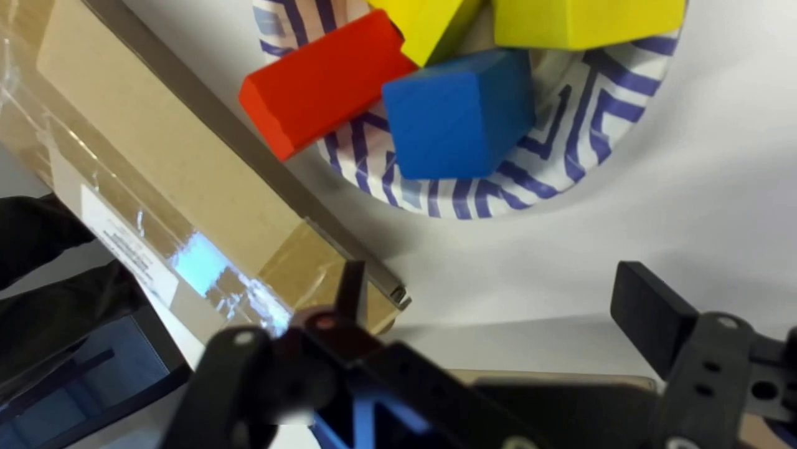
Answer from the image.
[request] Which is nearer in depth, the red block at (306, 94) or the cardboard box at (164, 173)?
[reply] The red block
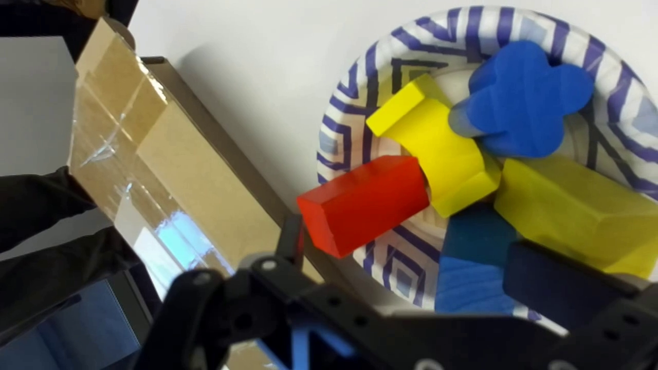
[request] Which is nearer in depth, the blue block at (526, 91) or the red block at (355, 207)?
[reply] The blue block
